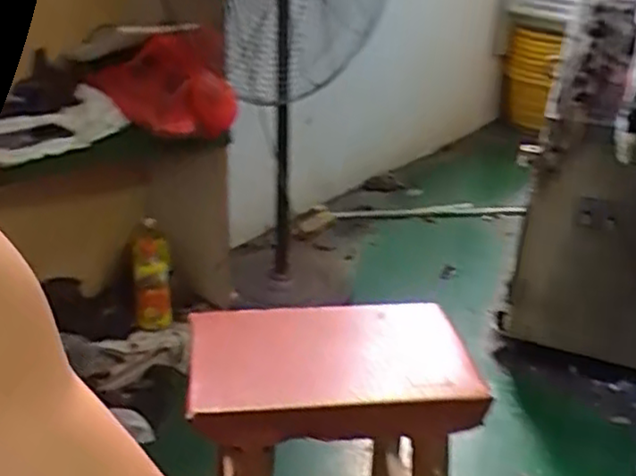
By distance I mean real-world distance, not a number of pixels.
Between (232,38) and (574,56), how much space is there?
0.830 metres

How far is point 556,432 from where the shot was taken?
168.0 centimetres

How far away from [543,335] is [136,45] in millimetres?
1230

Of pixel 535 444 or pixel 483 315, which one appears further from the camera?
pixel 483 315

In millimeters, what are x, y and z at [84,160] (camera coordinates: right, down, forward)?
(-669, -222, 1975)

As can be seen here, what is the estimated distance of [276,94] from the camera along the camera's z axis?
5.922 ft

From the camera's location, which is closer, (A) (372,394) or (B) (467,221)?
(A) (372,394)

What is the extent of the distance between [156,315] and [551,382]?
1.005m

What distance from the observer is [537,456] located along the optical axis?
148.3cm

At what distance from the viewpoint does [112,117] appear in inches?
58.63

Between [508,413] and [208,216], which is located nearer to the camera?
[508,413]

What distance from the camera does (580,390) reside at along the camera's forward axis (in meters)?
1.698

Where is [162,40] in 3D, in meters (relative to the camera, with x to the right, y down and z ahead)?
(-0.340, -0.431, 1.510)

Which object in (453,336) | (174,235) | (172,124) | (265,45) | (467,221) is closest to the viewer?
(453,336)

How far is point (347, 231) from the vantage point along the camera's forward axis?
2.659 m

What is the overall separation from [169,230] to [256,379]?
3.545ft

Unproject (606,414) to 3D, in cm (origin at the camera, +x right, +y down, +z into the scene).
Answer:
(68.3, 41.8, 163.7)

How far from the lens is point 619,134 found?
131.9 centimetres

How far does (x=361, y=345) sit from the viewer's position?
0.948 m

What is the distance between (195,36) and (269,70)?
0.199 metres

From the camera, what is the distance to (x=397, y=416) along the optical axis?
857mm

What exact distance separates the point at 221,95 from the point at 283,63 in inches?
11.40

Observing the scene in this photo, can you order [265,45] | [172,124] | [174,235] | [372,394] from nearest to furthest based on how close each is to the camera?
1. [372,394]
2. [172,124]
3. [265,45]
4. [174,235]
